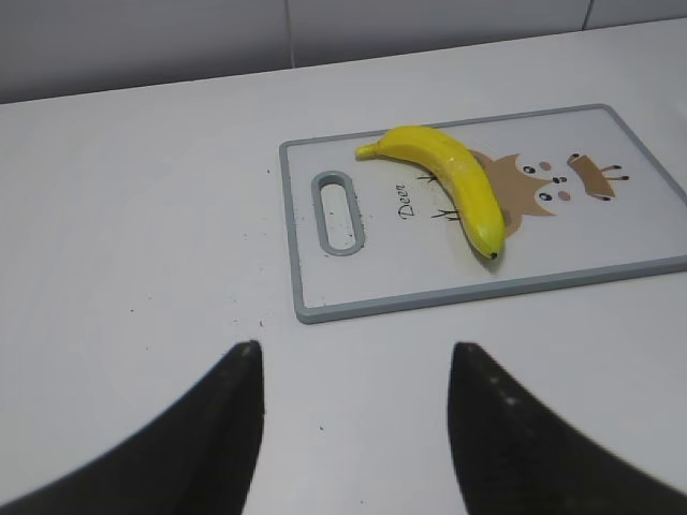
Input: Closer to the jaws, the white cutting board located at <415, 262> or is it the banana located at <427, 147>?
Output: the white cutting board
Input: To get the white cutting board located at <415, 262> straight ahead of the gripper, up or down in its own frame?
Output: down
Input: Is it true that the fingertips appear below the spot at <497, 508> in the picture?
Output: no
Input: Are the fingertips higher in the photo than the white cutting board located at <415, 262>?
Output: no
